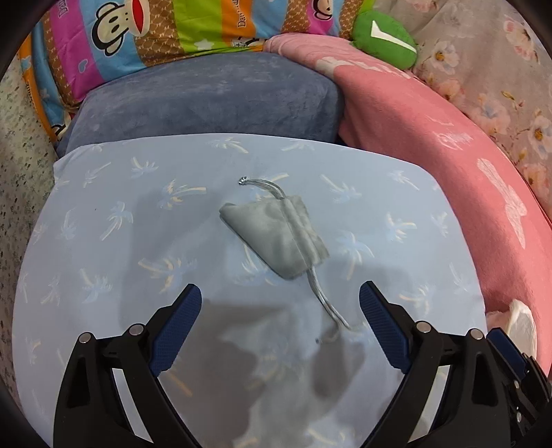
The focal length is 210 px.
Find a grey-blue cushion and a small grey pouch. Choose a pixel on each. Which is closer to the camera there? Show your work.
Grey-blue cushion: at (265, 94), depth: about 41.2 cm
Small grey pouch: at (275, 226), depth: about 18.0 cm
Depths: 18.0 < 41.2
Closer to the camera: small grey pouch
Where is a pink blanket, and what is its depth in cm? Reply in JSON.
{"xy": [393, 115], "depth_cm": 37.8}
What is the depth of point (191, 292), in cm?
10.2
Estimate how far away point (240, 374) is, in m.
0.128
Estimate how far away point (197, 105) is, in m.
0.346
